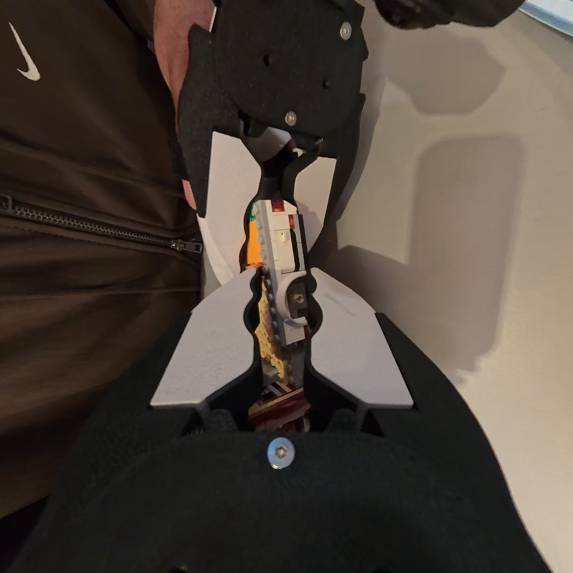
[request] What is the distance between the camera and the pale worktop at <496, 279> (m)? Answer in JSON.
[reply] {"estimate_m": 0.134}
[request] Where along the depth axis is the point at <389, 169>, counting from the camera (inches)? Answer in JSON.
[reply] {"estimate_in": 6.3}
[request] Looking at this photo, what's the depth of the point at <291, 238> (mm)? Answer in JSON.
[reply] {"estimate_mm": 136}
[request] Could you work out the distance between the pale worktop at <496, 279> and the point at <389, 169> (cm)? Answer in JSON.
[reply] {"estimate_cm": 9.3}
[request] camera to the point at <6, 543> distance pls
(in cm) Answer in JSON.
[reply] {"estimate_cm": 17.2}
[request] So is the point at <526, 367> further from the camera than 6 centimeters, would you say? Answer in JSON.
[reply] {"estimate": true}
